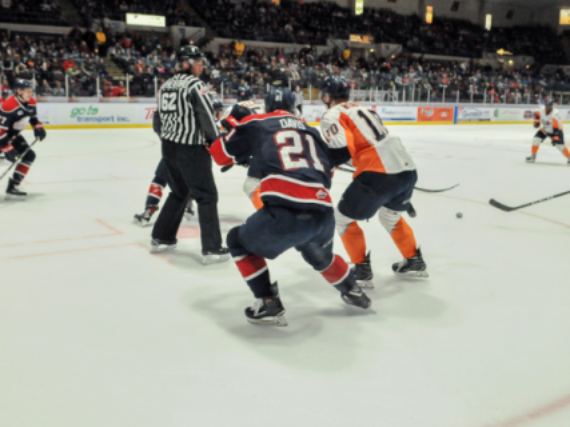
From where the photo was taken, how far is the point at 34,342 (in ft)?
10.1

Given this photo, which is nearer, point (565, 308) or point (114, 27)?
point (565, 308)

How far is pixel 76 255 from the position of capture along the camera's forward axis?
4695 mm

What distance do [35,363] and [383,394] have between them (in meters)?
1.66

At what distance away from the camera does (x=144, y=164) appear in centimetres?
1000

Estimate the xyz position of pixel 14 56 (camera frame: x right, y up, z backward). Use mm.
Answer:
(-8225, 4771, -17653)

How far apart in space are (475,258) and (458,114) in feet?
63.9

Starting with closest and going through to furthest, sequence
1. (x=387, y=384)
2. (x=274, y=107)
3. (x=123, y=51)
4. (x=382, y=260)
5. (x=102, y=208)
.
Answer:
(x=387, y=384) → (x=274, y=107) → (x=382, y=260) → (x=102, y=208) → (x=123, y=51)

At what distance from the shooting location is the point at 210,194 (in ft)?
14.9

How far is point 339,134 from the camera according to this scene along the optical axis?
3.52 meters

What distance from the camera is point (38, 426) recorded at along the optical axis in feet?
7.52

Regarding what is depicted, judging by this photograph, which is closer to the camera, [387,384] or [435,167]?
[387,384]

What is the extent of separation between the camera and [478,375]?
275 centimetres

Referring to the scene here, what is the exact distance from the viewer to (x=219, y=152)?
3309 mm

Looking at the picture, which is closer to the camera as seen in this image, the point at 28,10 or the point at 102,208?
the point at 102,208

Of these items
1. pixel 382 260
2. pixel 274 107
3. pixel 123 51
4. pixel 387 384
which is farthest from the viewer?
pixel 123 51

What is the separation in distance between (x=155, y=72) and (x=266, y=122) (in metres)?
16.7

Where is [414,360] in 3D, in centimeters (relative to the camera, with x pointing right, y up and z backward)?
(65, -74, -290)

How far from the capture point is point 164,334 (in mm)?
3212

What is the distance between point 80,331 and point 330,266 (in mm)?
1428

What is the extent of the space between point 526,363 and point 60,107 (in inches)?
633

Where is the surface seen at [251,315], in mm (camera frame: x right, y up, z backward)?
(-190, -584, -3329)

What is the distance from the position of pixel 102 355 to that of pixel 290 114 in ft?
5.27
